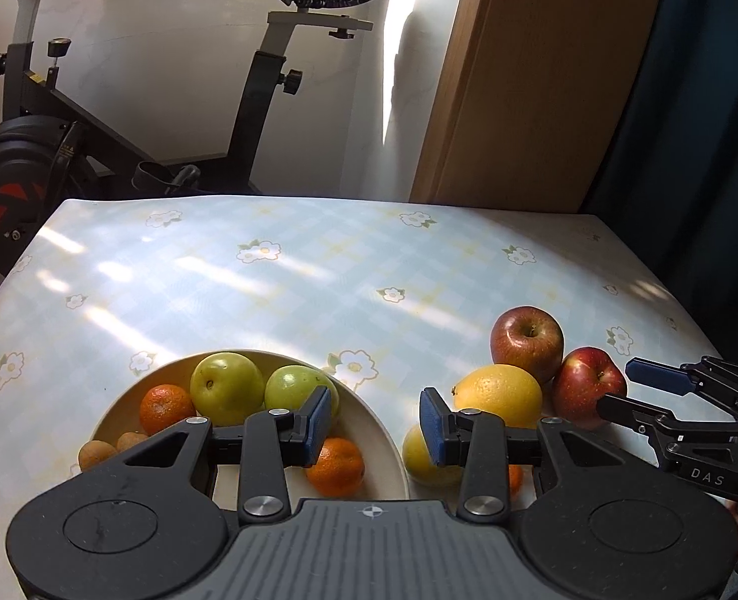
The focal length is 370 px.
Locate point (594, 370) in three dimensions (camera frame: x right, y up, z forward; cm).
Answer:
(16.7, -5.2, 23.8)

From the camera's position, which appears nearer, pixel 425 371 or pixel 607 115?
pixel 425 371

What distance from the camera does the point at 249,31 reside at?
0.725 metres

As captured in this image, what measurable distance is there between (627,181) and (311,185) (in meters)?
0.860

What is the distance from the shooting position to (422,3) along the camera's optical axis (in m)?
0.482

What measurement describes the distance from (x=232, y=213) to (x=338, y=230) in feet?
0.412

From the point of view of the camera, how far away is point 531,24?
0.345 m

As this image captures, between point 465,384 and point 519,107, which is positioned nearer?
point 465,384

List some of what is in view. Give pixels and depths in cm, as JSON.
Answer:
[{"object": "shallow cream bowl", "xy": [380, 434], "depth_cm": 21.5}]

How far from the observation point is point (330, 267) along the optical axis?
35.9 centimetres

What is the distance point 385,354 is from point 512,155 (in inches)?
14.86

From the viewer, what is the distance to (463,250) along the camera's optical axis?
418 millimetres

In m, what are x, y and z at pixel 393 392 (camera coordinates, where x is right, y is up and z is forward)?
(0.018, -0.067, 0.269)

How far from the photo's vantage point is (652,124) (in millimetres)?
442

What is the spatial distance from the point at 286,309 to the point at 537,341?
202mm

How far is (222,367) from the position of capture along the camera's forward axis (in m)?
0.204

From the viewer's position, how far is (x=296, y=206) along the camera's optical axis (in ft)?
1.417

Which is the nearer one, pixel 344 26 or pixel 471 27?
pixel 471 27
